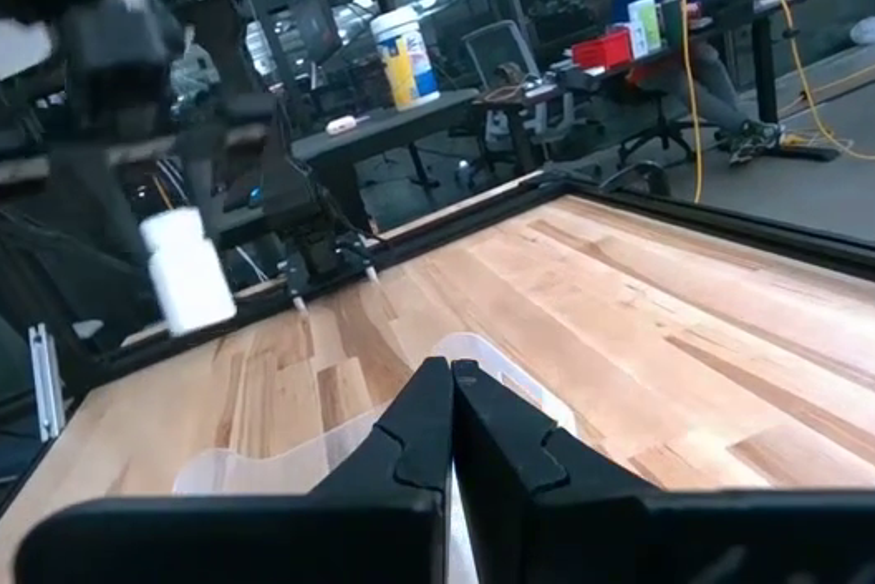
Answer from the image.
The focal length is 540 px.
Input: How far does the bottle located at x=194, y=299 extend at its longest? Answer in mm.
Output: 71
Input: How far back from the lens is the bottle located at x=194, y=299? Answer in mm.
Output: 315
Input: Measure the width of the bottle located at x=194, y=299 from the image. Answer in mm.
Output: 39
